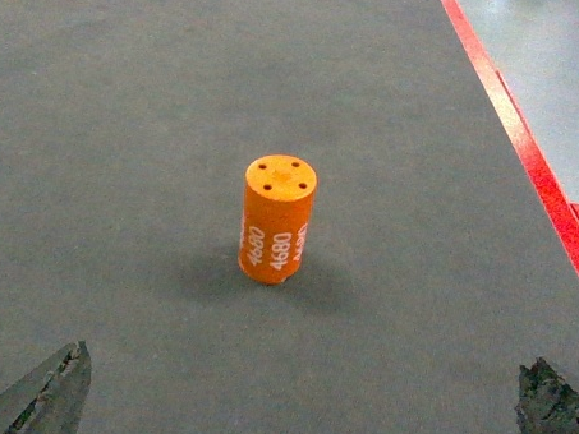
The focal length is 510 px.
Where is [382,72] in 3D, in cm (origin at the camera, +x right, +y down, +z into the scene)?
(11.3, -17.8, 63.2)

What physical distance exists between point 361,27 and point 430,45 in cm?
9.9

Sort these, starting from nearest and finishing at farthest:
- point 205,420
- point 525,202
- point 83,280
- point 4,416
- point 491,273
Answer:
1. point 4,416
2. point 205,420
3. point 83,280
4. point 491,273
5. point 525,202

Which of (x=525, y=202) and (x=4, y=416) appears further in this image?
(x=525, y=202)

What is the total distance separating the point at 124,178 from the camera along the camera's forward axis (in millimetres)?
415

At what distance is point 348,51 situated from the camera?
66.7cm

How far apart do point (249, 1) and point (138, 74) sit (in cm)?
28.4

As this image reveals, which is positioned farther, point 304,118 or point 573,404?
point 304,118

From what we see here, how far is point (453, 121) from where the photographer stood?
561 mm

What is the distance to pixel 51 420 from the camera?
8.1cm

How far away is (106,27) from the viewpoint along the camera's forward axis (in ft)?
2.084

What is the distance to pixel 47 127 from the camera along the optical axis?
1.501 ft

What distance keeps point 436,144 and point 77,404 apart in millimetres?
478

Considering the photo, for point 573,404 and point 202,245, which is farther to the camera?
point 202,245

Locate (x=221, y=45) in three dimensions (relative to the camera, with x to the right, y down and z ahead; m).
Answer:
(-0.086, -0.215, 0.635)

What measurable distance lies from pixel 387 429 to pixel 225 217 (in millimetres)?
190

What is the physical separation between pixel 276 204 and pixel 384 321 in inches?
4.31

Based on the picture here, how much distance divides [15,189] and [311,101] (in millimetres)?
307

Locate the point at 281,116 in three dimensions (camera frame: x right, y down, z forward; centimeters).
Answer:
(-0.9, -10.2, 52.2)

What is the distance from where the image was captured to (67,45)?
58.5 centimetres

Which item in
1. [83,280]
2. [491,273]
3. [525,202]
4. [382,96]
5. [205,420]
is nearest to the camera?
[205,420]

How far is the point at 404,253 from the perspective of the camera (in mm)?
391

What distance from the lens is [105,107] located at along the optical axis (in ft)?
1.621
